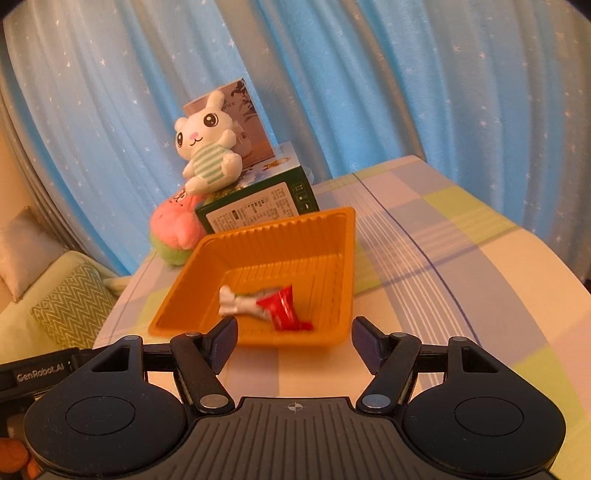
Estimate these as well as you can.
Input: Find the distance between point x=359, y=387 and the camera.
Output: 25.0 centimeters.
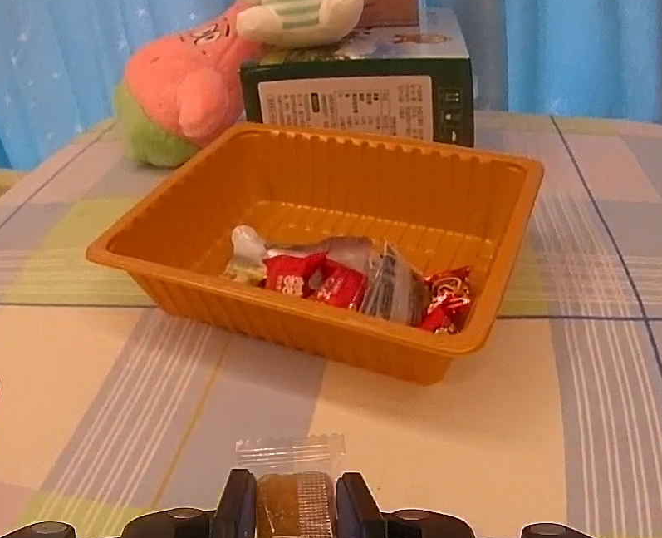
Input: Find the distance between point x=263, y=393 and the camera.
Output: 37.5 centimeters.
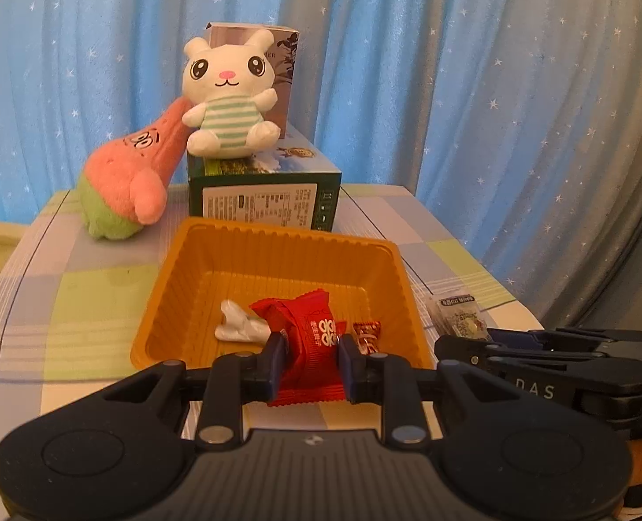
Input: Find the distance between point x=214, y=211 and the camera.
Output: 40.0 centimeters.
